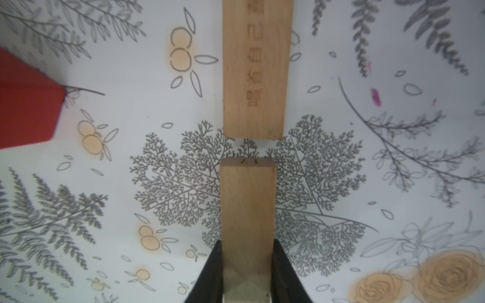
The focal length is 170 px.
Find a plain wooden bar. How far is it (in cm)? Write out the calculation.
Position in the image: (248, 209)
Endpoints: (221, 230), (274, 230)
Size in pixels = 274 - 221 = 53 px
Actual size ≈ 2.5 cm
Depth = focal length · actual size / size in pixels = 170 · 2.5 / 53 = 8.0 cm
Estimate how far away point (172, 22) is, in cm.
7.3
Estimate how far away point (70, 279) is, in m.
0.11
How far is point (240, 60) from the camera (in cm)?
6.3
